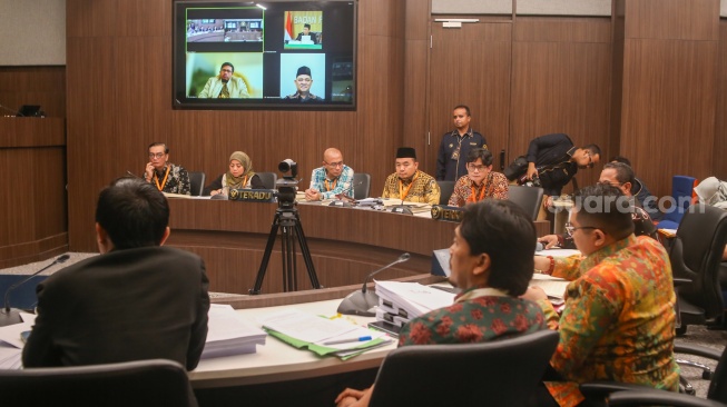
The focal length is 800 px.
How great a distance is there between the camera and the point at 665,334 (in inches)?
86.6

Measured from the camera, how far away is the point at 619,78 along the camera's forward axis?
311 inches

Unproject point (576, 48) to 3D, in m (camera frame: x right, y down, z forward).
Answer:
(2.16, -1.58, 8.14)

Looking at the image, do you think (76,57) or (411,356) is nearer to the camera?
(411,356)

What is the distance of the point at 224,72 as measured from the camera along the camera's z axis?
7988 mm

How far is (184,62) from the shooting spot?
8.01 metres

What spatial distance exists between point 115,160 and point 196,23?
1.61 m

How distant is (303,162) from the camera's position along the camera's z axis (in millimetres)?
8086

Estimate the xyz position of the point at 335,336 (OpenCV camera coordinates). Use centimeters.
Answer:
(-8, 37, 222)

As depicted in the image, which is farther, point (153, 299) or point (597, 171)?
point (597, 171)

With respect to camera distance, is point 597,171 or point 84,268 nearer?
point 84,268

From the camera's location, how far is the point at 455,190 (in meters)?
5.85

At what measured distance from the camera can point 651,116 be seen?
25.4 ft

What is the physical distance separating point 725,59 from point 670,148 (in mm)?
1183

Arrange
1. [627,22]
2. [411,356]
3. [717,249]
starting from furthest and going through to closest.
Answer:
[627,22]
[717,249]
[411,356]

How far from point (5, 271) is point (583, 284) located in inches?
245

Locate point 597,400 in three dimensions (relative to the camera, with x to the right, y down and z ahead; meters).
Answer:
(0.62, 0.52, 2.12)

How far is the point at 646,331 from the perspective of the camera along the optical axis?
2158mm

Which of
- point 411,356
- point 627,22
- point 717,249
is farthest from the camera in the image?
point 627,22

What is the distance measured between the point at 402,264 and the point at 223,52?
3.62 meters

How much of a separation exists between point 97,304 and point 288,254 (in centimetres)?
363

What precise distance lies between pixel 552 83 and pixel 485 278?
6.74m

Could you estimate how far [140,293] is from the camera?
5.74ft
